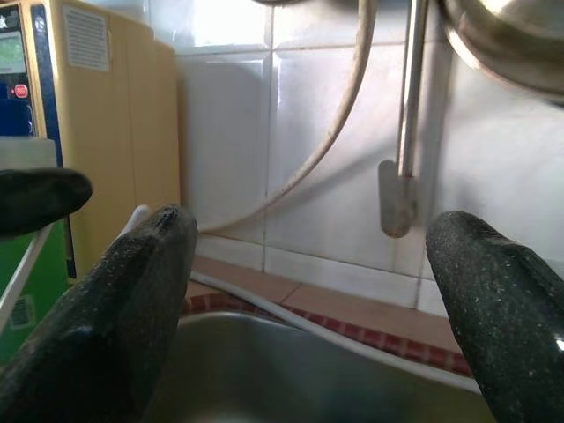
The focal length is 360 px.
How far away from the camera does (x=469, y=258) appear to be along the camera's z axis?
0.265ft

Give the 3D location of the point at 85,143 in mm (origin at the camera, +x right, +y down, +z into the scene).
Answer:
(-178, -58, 327)

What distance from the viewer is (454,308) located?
0.282 feet

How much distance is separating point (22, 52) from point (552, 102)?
1.521 feet

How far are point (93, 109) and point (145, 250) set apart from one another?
1.032 feet

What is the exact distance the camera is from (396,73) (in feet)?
1.15

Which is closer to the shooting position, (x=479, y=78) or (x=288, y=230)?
(x=479, y=78)

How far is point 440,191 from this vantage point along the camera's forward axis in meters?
0.35

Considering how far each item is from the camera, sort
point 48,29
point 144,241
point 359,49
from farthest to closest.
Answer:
point 48,29 > point 359,49 > point 144,241

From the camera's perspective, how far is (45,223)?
0.16m

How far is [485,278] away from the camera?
0.244 feet

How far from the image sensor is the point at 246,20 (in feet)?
1.37

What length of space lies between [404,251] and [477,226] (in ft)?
1.01

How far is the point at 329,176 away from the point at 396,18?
170 mm

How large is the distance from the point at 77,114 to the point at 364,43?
0.823ft

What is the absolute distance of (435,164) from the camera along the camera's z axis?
349 mm

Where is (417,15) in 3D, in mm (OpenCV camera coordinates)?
(119, -165, 306)

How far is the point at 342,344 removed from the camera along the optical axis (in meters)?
0.33

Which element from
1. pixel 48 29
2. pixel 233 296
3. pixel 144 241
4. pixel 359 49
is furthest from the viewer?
pixel 233 296

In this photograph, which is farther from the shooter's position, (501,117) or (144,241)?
(501,117)

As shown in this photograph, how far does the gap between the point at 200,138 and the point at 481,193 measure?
332 mm

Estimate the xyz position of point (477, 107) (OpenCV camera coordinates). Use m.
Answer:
(0.182, -0.091, 0.326)

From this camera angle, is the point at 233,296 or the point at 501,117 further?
the point at 233,296
